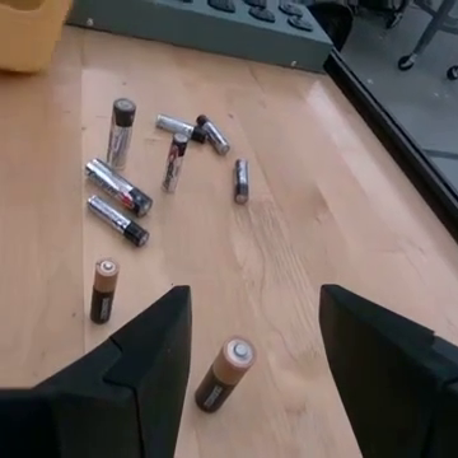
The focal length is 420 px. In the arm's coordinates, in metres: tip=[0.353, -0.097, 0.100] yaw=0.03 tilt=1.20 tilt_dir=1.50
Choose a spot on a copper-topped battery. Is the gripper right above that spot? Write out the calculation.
Copper-topped battery: at (224, 373)
Going straight down, the gripper lands at: (174, 447)
Offset right in the image ≈ 0.010 m
Offset up in the image ≈ 0.016 m
Image right, in the arm's axes = (cos(yaw), sin(yaw)) = (cos(0.03), sin(0.03)) = (1.000, 0.030)
Image up, in the arm's axes = (-sin(yaw), cos(yaw)) = (-0.030, 1.000)
Move = offset right × image right + offset up × image up = 0.010 × (1.000, 0.030) + 0.016 × (-0.030, 1.000) = (0.010, 0.016) m
Target = tip + move = (0.353, -0.097) + (0.010, 0.016) = (0.363, -0.081) m
Length of the move = √(0.010² + 0.016²) = 0.019 m
Lined up (within 0.02 m)? 0.019 < 0.02, so yes
